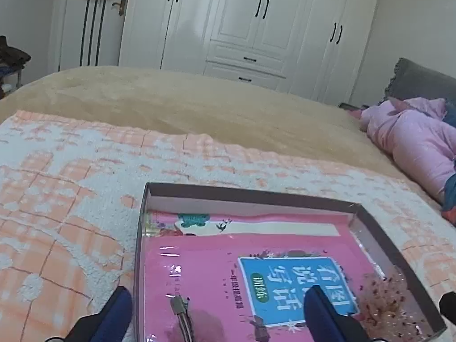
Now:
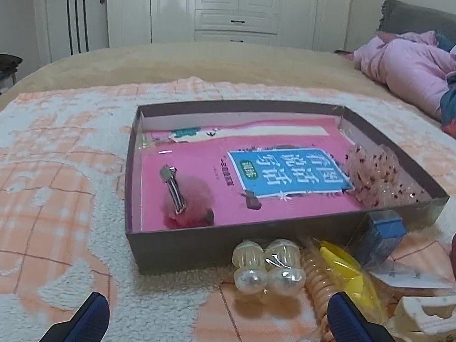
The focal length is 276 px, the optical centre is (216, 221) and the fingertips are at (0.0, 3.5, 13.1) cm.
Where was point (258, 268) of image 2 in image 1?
out of view
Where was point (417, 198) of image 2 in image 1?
[417, 329]
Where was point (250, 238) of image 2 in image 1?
out of view
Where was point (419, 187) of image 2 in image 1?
[421, 315]
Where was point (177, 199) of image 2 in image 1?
[189, 341]
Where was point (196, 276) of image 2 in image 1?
out of view
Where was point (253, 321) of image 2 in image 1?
out of view
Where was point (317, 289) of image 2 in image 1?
out of view
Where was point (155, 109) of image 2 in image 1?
[164, 188]
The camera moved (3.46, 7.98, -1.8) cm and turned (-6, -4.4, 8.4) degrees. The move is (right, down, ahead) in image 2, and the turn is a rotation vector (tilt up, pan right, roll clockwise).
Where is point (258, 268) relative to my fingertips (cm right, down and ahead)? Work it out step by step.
In image 1: out of view, so can't triangulate
Depth by eye ≈ 15.6 cm
Right of the camera = (x - centre x) * depth / focal length = (258 - 216) * 15.6 / 276 = 2.4 cm
Down from the camera = (y - centre y) * depth / focal length = (268 - 221) * 15.6 / 276 = 2.7 cm
From the fingertips = (right, down, depth) - fingertips = (2.4, 2.7, 15.6) - (0.0, 3.5, 13.1) = (2.4, -0.8, 2.5) cm
Would closing now pinch that exact spot? no
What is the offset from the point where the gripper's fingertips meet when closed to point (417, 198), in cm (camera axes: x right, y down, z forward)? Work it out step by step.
In image 1: (417, 329)
Lens distortion: too large to triangulate
Depth by eye ≈ 21.9 cm
Right of the camera ≈ 19.8 cm
Down from the camera ≈ -2.3 cm
From the fingertips = (right, down, depth) - fingertips = (19.8, -2.3, 21.9) - (0.0, 3.5, 13.1) = (19.8, -5.8, 8.8) cm
Would closing now pinch that exact spot? no
